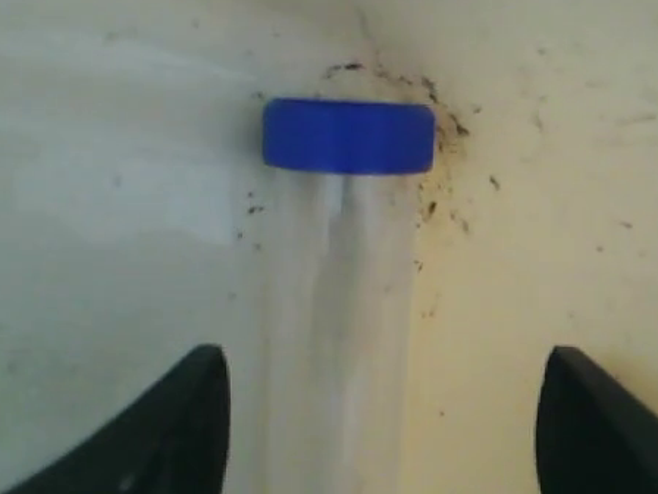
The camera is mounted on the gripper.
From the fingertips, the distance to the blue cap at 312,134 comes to 0.046 m.
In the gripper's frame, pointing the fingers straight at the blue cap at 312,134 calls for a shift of 0.013 m to the left and 0.042 m up.
